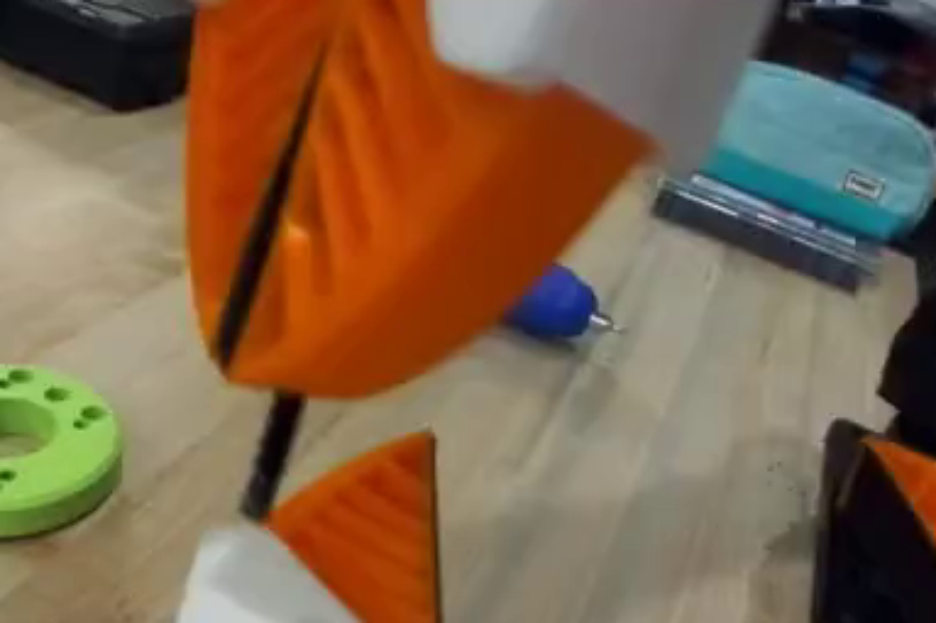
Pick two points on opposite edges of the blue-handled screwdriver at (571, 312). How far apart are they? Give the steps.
Actual size: about 4.0 cm
Edges: (548, 338), (593, 290)
Apparent size = sqrt((593 - 548)^2 + (338 - 290)^2) = 66 px
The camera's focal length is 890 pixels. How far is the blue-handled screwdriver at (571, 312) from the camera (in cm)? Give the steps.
Depth = focal length * actual size / apparent size = 890 * 4.0 / 66 = 53.9 cm
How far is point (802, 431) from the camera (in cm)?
55.8
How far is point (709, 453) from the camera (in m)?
0.511
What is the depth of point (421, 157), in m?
0.092
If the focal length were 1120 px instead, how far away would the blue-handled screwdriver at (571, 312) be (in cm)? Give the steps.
Depth = focal length * actual size / apparent size = 1120 * 4.0 / 66 = 67.9 cm
